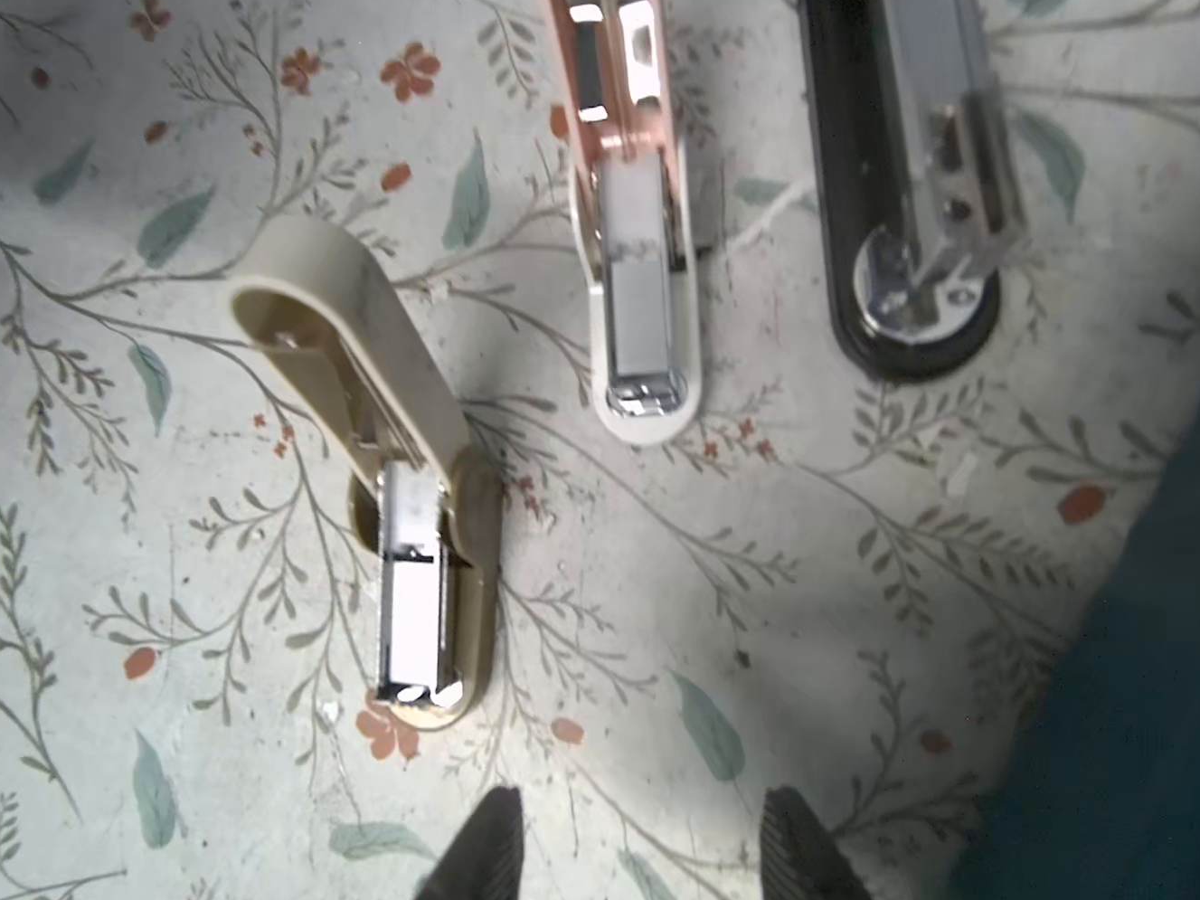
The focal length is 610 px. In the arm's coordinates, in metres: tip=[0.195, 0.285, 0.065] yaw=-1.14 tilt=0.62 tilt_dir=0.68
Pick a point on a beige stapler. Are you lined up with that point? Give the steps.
Beige stapler: at (413, 528)
Spot straight below the gripper: (675, 727)
Offset right in the image ≈ -0.057 m
Offset up in the image ≈ 0.045 m
Image right, in the arm's axes = (cos(yaw), sin(yaw)) = (cos(-1.14), sin(-1.14)) = (0.418, -0.909)
Image up, in the arm's axes = (-sin(yaw), cos(yaw)) = (0.909, 0.418)
Move = offset right × image right + offset up × image up = -0.057 × (0.418, -0.909) + 0.045 × (0.909, 0.418) = (0.017, 0.071) m
Target = tip + move = (0.195, 0.285) + (0.017, 0.071) = (0.212, 0.356) m
Distance to move = √(0.017² + 0.071²) = 0.073 m
Lined up (within 0.02 m)? 0.073 ≥ 0.02, so no
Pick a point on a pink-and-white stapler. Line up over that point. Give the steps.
Pink-and-white stapler: at (635, 257)
Spot straight below the gripper: (675, 727)
Offset right in the image ≈ -0.006 m
Offset up in the image ≈ 0.103 m
Image right, in the arm's axes = (cos(yaw), sin(yaw)) = (cos(-1.14), sin(-1.14)) = (0.418, -0.909)
Image up, in the arm's axes = (-sin(yaw), cos(yaw)) = (0.909, 0.418)
Move = offset right × image right + offset up × image up = -0.006 × (0.418, -0.909) + 0.103 × (0.909, 0.418) = (0.091, 0.049) m
Target = tip + move = (0.195, 0.285) + (0.091, 0.049) = (0.286, 0.334) m
Distance to move = √(0.091² + 0.049²) = 0.103 m
Lined up before the move (within 0.02 m)? 0.103 ≥ 0.02, so no
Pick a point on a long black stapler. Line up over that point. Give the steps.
Long black stapler: at (906, 183)
Spot straight below the gripper: (675, 727)
Offset right in the image ≈ 0.052 m
Offset up in the image ≈ 0.107 m
Image right, in the arm's axes = (cos(yaw), sin(yaw)) = (cos(-1.14), sin(-1.14)) = (0.418, -0.909)
Image up, in the arm's axes = (-sin(yaw), cos(yaw)) = (0.909, 0.418)
Move = offset right × image right + offset up × image up = 0.052 × (0.418, -0.909) + 0.107 × (0.909, 0.418) = (0.119, -0.003) m
Target = tip + move = (0.195, 0.285) + (0.119, -0.003) = (0.314, 0.282) m
Distance to move = √(0.119² + (-0.003)²) = 0.119 m
Lined up before the move (within 0.02 m)? 0.119 ≥ 0.02, so no
